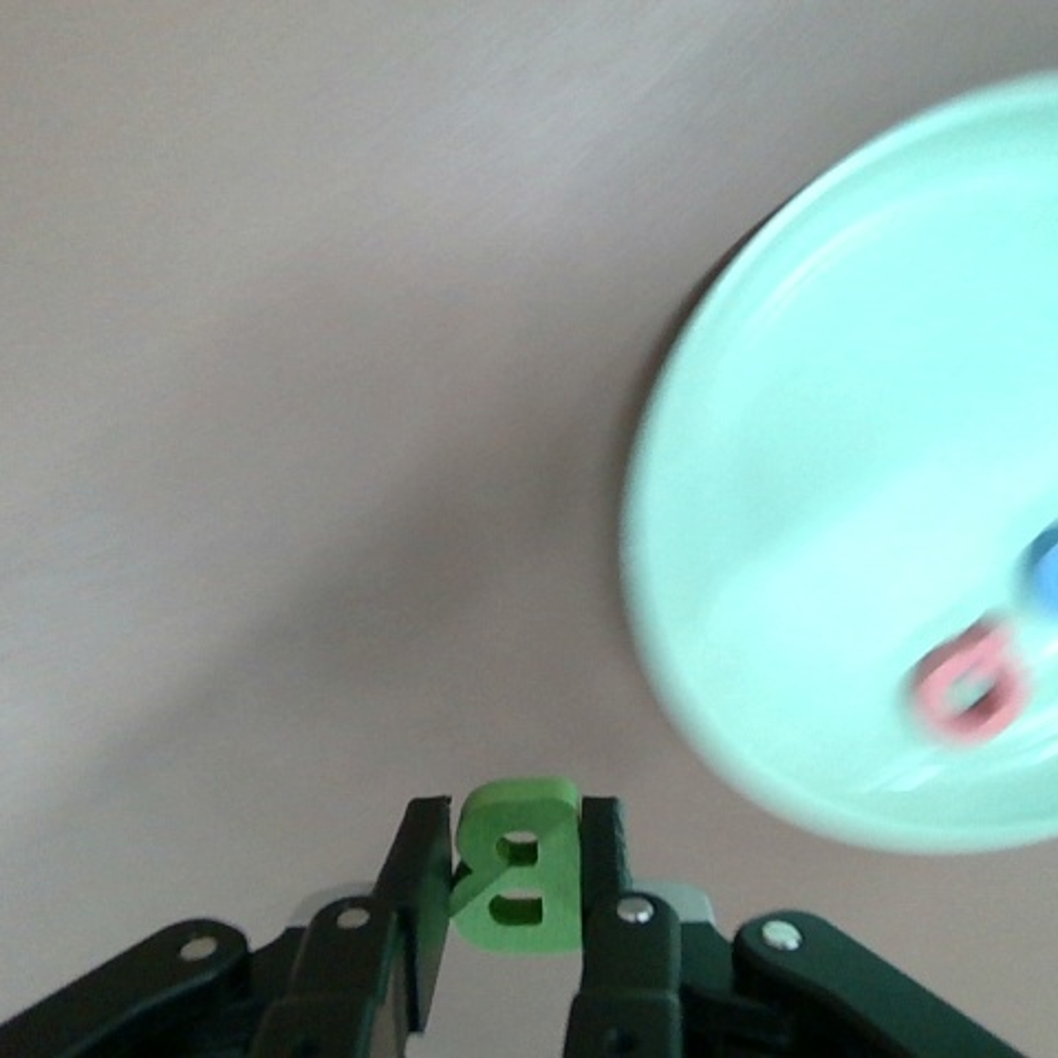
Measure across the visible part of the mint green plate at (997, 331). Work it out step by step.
Actual span ≈ 19.8 cm
Edge pixels: (945, 106), (945, 849)
Span in pixels = 849 − 106 = 743 px
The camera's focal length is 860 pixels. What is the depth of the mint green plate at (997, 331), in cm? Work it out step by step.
Distance = focal length × actual span ÷ span in pixels = 860 × 19.8 ÷ 743 = 22.9 cm
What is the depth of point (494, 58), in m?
0.197
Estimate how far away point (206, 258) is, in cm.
20.7
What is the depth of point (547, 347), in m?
0.219
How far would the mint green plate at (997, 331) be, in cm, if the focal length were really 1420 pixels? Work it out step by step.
Distance = focal length × actual span ÷ span in pixels = 1420 × 19.8 ÷ 743 = 37.8 cm
